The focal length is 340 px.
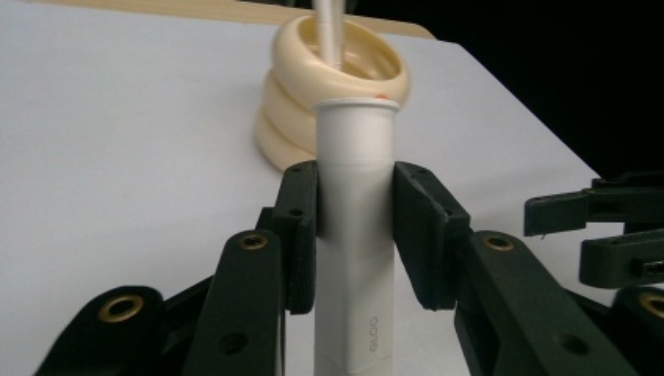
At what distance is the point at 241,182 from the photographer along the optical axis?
9.92 inches

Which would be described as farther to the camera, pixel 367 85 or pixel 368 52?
pixel 368 52

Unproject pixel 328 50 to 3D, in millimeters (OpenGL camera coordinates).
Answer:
(-1, 98, -244)

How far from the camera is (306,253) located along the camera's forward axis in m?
0.075

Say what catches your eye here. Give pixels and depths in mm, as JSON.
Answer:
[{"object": "white tube", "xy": [354, 235], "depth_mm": 96}]

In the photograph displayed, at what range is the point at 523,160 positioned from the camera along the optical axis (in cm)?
41.9

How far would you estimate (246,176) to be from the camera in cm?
25.8

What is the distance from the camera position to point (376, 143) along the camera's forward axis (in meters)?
0.097

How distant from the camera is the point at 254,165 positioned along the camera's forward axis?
26.7 centimetres

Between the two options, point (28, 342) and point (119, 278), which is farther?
point (119, 278)

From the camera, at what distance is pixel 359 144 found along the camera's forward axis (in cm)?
9.5

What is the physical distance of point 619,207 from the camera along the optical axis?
206 millimetres

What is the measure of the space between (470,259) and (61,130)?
268 mm

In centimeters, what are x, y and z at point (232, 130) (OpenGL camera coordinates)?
(-8.1, 4.7, -28.3)

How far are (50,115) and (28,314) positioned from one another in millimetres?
140

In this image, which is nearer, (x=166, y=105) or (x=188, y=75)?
(x=166, y=105)

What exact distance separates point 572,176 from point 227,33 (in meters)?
0.461

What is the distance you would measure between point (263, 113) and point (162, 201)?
9.7 cm
